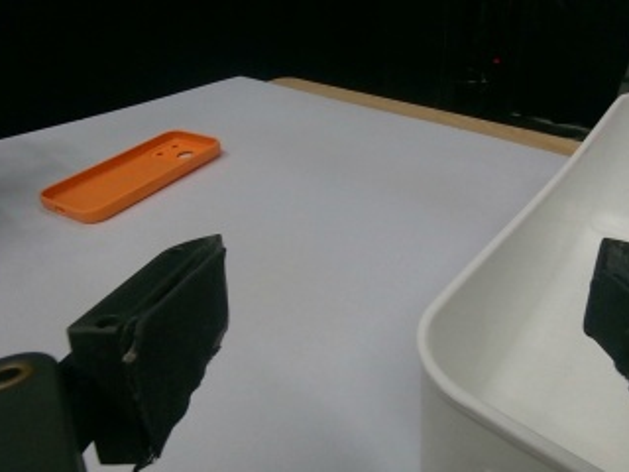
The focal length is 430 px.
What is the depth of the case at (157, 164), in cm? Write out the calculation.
Actual size ≈ 15.6 cm
Opposite edges: (58, 212), (214, 138)
Apparent size = √((214 - 58)² + (212 - 138)²) = 173 px
Distance from the camera = focal length · actual size / apparent size = 430 · 15.6 / 173 = 38.8 cm
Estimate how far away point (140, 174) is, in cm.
40.4
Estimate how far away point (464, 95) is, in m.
1.763
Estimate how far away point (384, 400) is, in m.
0.205
